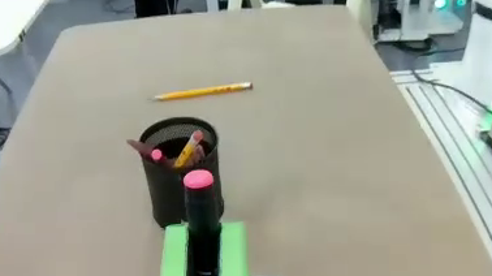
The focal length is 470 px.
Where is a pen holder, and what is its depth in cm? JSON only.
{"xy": [159, 180], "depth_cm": 46.4}
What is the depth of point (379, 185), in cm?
53.8
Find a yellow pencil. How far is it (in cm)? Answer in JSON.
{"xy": [246, 85], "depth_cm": 72.3}
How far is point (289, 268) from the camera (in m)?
0.460
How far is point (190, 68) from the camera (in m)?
0.787
